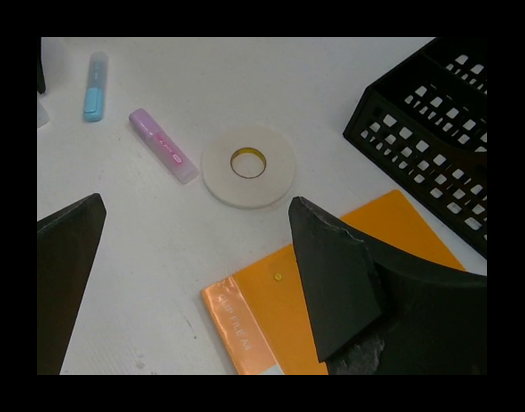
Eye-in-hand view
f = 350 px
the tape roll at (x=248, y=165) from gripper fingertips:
268 mm
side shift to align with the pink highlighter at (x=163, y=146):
Left by 51 mm
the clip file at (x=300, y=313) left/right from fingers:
Right by 89 mm
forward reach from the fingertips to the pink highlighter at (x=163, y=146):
199 mm
